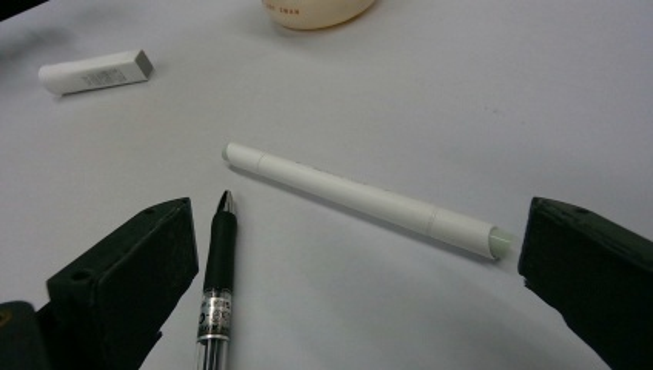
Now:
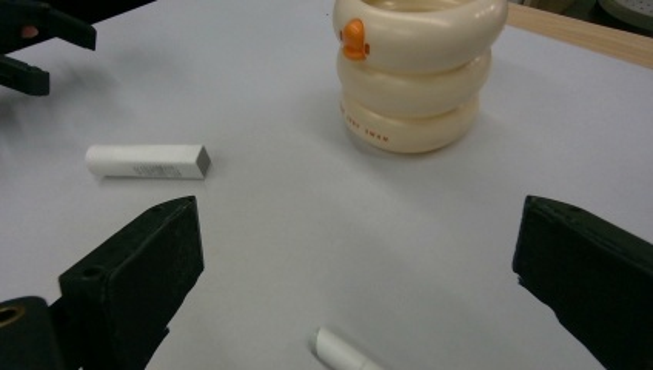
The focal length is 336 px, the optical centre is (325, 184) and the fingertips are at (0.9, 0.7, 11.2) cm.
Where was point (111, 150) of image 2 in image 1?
[60, 65]
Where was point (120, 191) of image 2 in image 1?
[76, 105]
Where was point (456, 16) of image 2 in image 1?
out of view
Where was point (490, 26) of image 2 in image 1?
out of view
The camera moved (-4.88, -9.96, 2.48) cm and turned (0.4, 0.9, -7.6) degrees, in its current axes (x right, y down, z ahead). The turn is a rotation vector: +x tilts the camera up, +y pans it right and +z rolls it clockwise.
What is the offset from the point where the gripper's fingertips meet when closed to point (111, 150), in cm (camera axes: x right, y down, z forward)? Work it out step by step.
In image 1: (60, 65)
Lens distortion: small
Corrected for the turn = (60, 65) rotated by (-0.4, -0.9, 7.6) degrees = (70, 32)
Shift in y = 32 - 150 = -118 px
Pixels from centre = 32 - 184 = -152 px
Depth = (focal length * move down - pixels from centre * move ahead) / shift = (336 * (-9.96) - (-152) * 2.48) / (-118) = (-3346.56 - (-376.96)) / (-118) = -2969.6 / (-118) = 25.2 cm
Right of the camera ≈ -16.2 cm
Down from the camera ≈ -2.6 cm
From the fingertips = (right, down, depth) - fingertips = (-16.2, -2.6, 25.2) - (0.9, 0.7, 11.2) = (-17.1, -3.3, 14.0) cm
If I closed now, would that point be between the fingertips? no
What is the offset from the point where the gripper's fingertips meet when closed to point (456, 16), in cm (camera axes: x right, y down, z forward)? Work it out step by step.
In image 1: out of view, so can't triangulate
Estimated depth ≈ 17.4 cm
Right of the camera = (x - centre x) * depth / focal length = (456 - 325) * 17.4 / 336 = 6.8 cm
Down from the camera = (y - centre y) * depth / focal length = (16 - 184) * 17.4 / 336 = -8.7 cm
From the fingertips = (right, down, depth) - fingertips = (6.8, -8.7, 17.4) - (0.9, 0.7, 11.2) = (5.9, -9.4, 6.2) cm
If I closed now, would that point be between the fingertips? no
